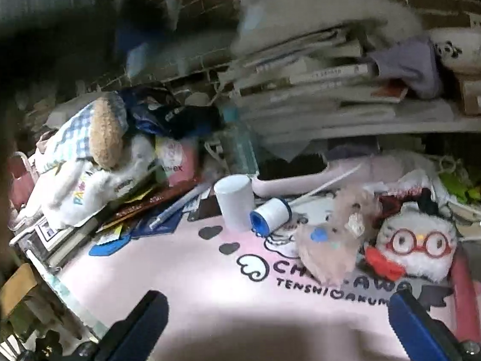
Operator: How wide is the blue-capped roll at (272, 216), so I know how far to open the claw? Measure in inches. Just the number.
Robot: 1.2
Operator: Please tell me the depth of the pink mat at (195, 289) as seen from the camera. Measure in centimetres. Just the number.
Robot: 22.6
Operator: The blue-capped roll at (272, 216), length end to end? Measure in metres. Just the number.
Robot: 0.047
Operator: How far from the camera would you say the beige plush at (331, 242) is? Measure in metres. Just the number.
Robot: 0.195
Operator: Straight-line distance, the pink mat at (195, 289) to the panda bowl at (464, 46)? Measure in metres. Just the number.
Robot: 0.423
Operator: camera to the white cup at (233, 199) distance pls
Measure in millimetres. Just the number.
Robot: 265
